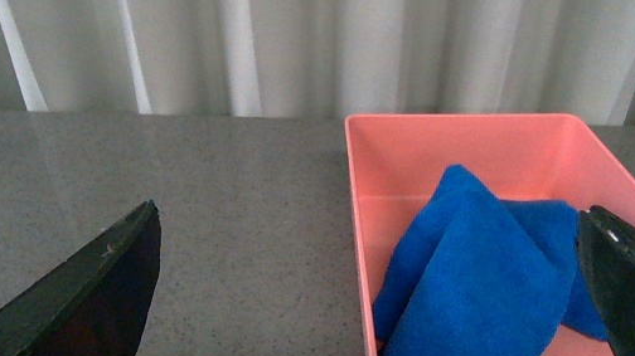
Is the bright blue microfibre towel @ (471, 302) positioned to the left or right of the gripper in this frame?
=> Right
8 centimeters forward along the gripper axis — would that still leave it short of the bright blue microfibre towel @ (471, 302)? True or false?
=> True
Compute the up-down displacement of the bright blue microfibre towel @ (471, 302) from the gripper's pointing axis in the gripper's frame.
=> 21.4 centimeters down
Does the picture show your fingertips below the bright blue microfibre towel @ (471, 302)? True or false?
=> False
